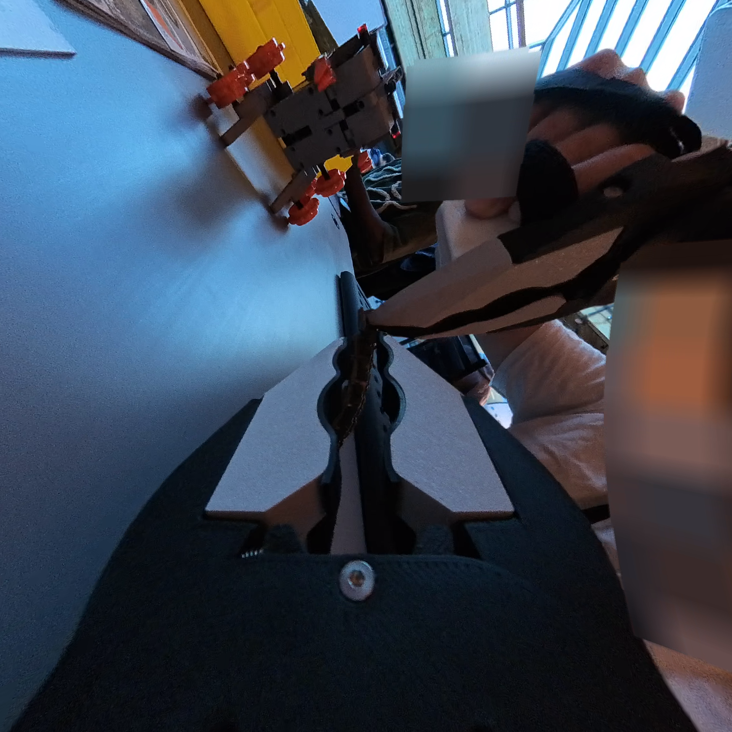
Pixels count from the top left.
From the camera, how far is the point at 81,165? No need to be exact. From the lens, the point at 81,165 is about 12 centimeters away.
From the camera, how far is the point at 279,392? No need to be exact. From the lens, the point at 279,392 is about 10 centimeters away.
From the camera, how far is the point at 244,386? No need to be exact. From the lens, the point at 244,386 is about 16 centimeters away.
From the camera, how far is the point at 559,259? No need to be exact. From the lens, the point at 559,259 is about 12 centimeters away.
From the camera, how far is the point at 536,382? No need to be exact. From the lens, the point at 536,382 is about 39 centimeters away.
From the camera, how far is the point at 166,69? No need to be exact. From the lens, the point at 166,69 is about 22 centimeters away.
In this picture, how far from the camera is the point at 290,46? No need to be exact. From the viewpoint of this photo, the point at 290,46 is 38 centimeters away.
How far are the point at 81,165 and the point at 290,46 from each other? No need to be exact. The distance of the point at 81,165 from the point at 290,46 is about 41 centimeters.
